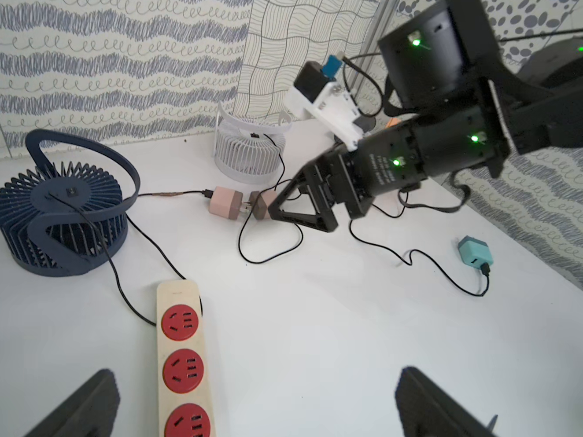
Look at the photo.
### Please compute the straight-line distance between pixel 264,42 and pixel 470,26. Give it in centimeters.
44.9 cm

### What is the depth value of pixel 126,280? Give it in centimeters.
33.0 cm

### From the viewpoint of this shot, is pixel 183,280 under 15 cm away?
no

